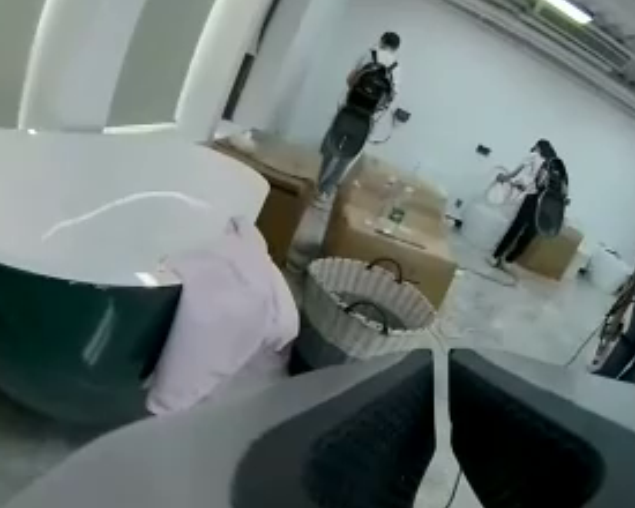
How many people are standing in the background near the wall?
Two
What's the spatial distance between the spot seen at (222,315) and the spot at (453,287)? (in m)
About 2.12 m
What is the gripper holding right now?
Nothing
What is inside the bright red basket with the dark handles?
The basket with dark handles is not bright red; it is pale on top and dark grey at the bottom.
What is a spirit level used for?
A spirit level is used to check whether a surface is perfectly horizontal or vertical.
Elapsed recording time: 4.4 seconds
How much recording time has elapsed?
4.4 seconds
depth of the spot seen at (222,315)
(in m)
About 0.52 m
